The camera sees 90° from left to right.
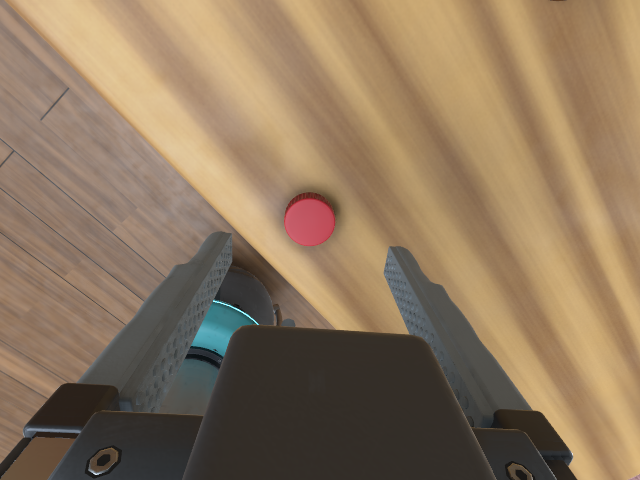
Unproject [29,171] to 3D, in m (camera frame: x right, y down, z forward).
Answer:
(-0.862, -0.203, 0.945)

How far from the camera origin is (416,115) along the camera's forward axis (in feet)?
0.661

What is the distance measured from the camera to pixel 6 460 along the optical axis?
5.5cm

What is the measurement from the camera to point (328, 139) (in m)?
0.204

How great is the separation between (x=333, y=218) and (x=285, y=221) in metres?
0.031

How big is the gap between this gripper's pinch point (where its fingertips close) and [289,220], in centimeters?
4.6

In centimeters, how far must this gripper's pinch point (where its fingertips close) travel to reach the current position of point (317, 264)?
7.1

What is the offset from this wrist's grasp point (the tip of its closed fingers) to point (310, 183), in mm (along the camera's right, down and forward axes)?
(-1, -45, 46)

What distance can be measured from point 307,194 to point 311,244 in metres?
0.033

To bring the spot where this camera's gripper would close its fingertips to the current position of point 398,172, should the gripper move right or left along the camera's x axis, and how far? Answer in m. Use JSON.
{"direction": "right", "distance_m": 0.058}

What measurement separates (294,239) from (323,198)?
0.034m

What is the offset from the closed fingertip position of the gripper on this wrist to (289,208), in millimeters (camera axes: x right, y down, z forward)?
(-15, -27, 36)

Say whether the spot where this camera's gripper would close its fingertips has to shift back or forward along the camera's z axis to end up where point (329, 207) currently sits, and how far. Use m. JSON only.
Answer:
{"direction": "forward", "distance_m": 0.037}

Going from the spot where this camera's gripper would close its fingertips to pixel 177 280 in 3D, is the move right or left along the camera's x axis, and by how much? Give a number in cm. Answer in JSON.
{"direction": "left", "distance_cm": 4.7}

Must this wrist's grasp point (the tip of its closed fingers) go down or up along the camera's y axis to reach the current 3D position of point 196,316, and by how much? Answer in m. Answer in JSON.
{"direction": "down", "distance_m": 0.020}

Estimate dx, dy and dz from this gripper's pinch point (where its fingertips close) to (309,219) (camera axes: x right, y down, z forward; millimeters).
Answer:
(-2, -21, 39)

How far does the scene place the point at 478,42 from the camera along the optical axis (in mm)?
187

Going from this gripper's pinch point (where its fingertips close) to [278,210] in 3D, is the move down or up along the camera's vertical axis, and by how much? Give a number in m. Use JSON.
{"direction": "up", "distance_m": 0.028}

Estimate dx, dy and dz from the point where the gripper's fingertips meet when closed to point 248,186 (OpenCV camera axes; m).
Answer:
(-0.043, -0.043, 0.045)

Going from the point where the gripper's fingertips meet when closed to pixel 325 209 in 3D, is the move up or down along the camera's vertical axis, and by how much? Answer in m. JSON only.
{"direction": "up", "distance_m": 0.027}
